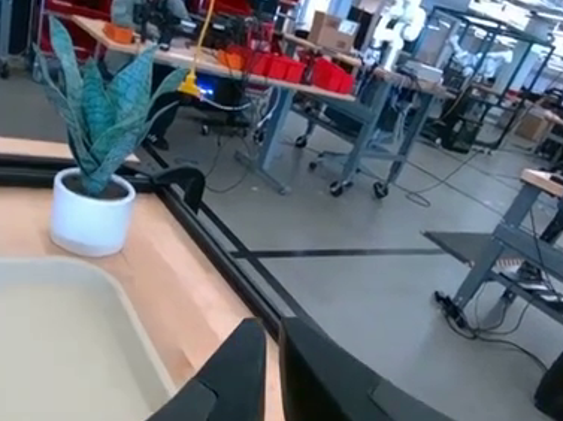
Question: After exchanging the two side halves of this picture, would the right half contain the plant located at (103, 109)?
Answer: yes

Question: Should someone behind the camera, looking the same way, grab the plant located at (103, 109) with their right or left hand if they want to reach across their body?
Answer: right

